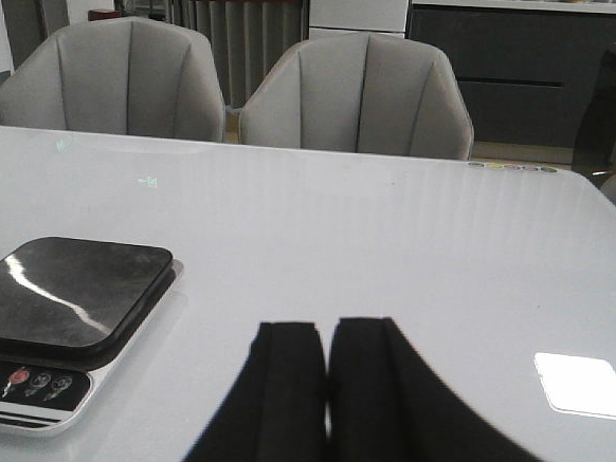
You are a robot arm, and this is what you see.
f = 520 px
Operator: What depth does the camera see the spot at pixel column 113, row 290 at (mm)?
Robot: The distance between the lens and the spot at pixel column 113, row 290 is 407mm.
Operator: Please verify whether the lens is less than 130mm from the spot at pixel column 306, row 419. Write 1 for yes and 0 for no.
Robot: 1
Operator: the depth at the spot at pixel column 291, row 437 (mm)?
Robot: From where the picture was taken, the spot at pixel column 291, row 437 is about 81mm away.
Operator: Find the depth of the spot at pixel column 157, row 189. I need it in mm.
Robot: In camera coordinates, the spot at pixel column 157, row 189 has a depth of 701mm.
